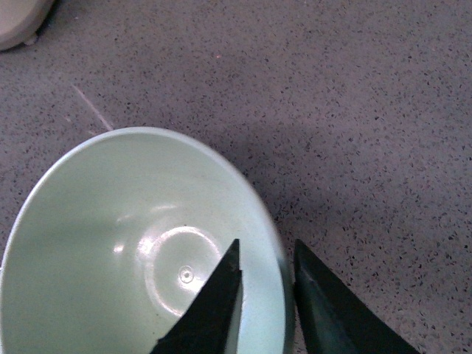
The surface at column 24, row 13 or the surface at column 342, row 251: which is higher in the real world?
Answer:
surface at column 24, row 13
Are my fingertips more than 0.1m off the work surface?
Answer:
No.
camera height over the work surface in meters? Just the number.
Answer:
0.185
